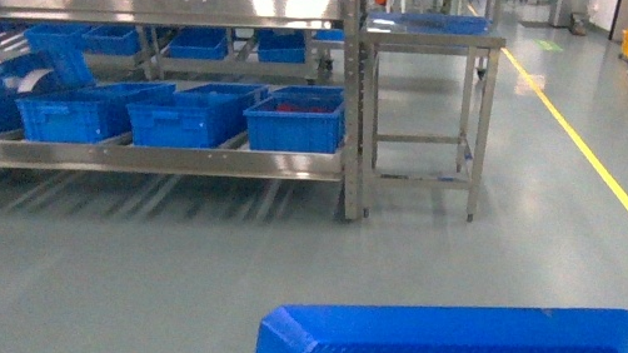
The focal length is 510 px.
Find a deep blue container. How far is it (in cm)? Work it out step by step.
Location: (285, 122)
Edges: (247, 122), (342, 125)
Size in pixels = √((342 − 247)² + (125 − 122)²) = 95 px
True size ≈ 35.8 cm
Depth = focal length × true size / size in pixels = 510 × 35.8 / 95 = 192.2 cm
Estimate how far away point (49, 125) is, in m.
1.995
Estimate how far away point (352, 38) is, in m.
1.792
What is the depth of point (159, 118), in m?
1.938
